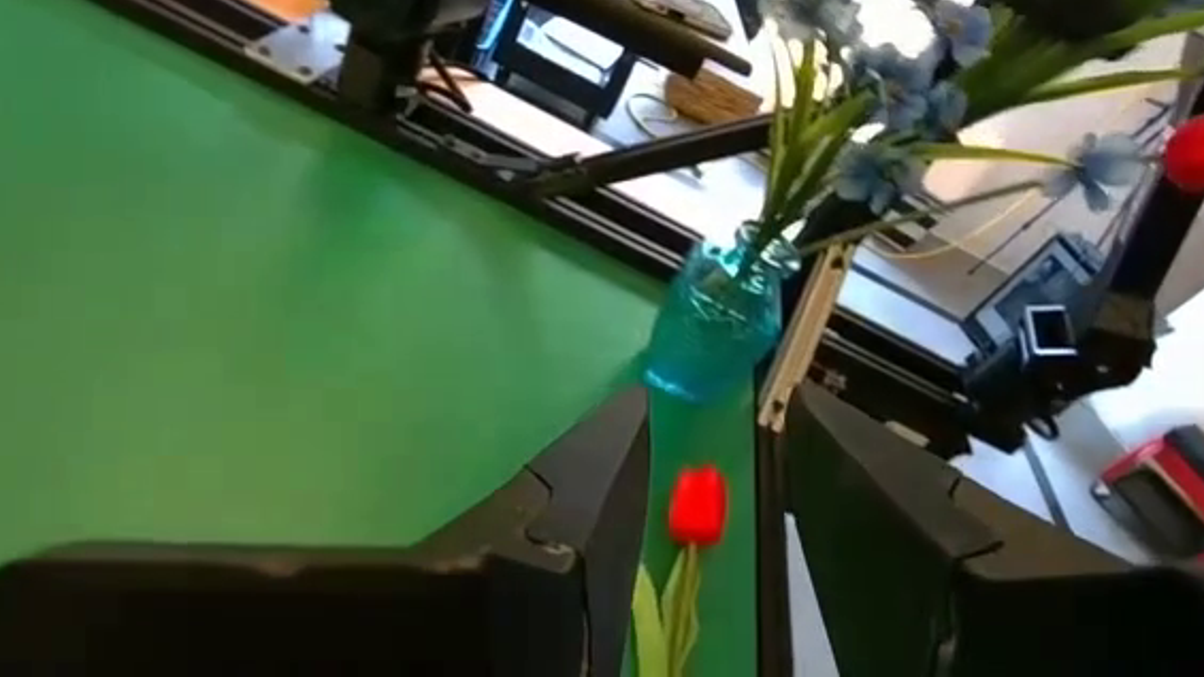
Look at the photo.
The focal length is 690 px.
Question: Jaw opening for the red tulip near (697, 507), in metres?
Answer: 0.031 m

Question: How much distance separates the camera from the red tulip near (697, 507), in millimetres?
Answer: 384 mm

